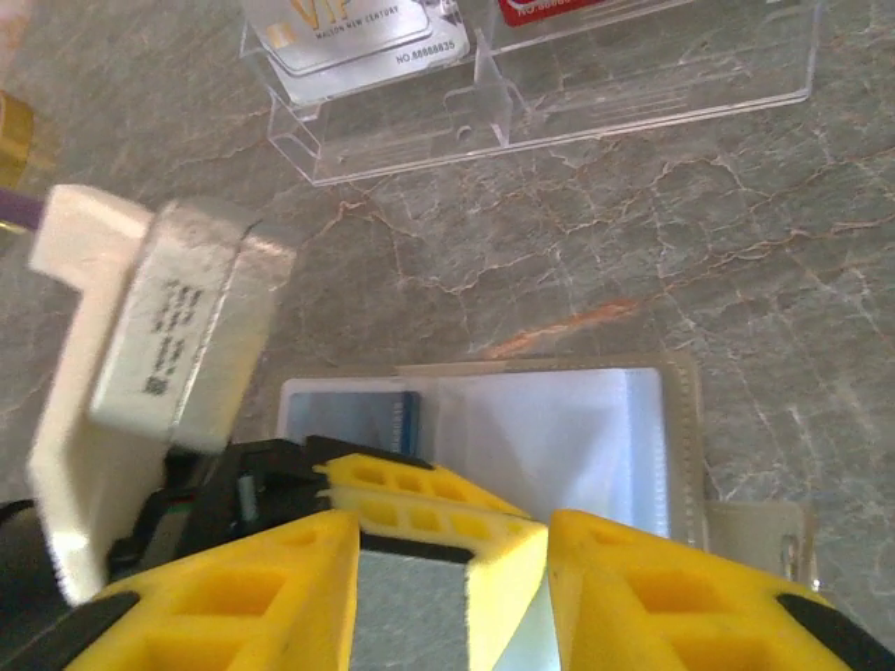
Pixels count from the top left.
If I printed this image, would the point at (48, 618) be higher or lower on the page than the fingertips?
lower
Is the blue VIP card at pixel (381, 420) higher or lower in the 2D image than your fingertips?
higher
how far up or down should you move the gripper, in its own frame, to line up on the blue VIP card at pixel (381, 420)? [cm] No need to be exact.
down: 4 cm
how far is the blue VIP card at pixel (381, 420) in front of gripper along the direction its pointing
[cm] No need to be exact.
roughly 10 cm
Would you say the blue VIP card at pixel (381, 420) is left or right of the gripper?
left
